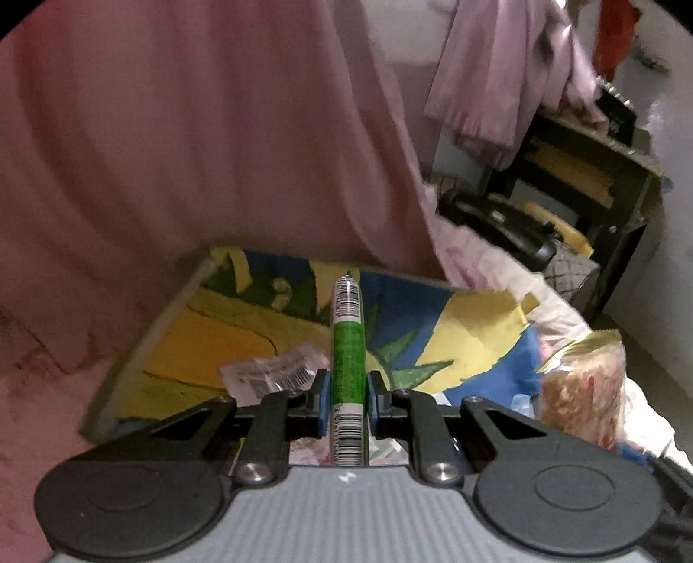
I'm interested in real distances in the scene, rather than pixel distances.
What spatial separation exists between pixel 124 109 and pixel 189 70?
6.9 cm

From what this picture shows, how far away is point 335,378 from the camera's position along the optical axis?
0.454 ft

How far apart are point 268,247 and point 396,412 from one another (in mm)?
285

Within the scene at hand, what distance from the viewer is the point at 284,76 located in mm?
240

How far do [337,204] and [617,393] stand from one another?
28.5cm

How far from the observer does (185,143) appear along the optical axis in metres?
0.250

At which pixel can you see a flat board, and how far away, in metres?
[208,347], 0.276 metres

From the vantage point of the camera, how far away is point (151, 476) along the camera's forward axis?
0.050m

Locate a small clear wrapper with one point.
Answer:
[277, 373]

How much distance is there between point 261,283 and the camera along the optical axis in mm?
332

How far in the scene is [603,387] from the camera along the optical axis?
11.0 cm

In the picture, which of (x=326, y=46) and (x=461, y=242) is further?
(x=461, y=242)

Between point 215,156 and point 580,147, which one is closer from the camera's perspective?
point 215,156

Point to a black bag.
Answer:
(498, 225)

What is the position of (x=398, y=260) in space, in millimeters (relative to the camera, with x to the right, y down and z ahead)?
(53, -43, 341)

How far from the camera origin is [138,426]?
0.207 meters

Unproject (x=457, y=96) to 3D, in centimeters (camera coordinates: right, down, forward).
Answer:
(19.9, -37.4, 47.9)

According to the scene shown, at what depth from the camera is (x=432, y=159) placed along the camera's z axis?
0.586 meters

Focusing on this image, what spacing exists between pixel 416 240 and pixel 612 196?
494mm

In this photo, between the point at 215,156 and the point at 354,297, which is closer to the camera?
the point at 354,297
